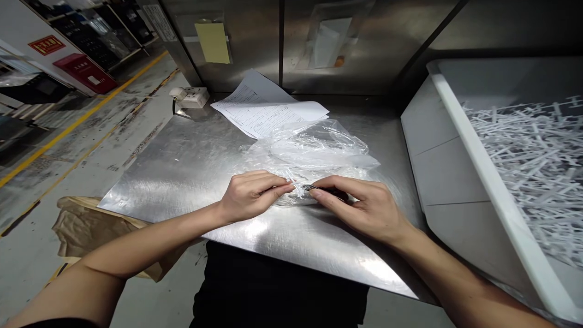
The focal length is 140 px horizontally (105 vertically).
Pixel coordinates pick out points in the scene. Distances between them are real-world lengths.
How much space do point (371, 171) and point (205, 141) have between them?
0.395 meters

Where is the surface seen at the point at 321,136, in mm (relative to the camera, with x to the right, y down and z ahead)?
(63, -83, 360)

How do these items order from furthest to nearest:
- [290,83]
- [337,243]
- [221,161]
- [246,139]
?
[290,83] → [246,139] → [221,161] → [337,243]

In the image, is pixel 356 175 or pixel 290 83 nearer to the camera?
pixel 356 175

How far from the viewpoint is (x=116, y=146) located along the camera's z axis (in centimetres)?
112.9

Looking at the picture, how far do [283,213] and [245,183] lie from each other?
12.6 centimetres

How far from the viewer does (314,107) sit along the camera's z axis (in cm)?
41.2

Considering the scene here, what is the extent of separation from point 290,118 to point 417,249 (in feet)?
1.230

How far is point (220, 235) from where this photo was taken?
0.788 feet

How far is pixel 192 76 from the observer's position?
1.195ft

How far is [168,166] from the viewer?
0.968ft

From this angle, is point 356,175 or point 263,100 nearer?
point 356,175

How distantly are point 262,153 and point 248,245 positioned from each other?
23.5cm

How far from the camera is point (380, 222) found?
20.4 cm

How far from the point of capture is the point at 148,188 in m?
0.258

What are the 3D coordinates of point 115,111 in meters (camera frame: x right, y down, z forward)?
(-2.250, -0.915, 1.288)

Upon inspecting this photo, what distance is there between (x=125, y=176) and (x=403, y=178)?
621 mm

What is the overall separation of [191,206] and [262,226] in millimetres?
154

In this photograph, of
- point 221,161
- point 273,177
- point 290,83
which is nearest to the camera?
point 273,177

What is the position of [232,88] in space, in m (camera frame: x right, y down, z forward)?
(-0.197, -0.339, 0.442)

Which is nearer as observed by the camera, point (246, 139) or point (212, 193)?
point (212, 193)

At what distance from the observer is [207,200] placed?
267 mm

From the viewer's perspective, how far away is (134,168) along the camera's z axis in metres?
0.276
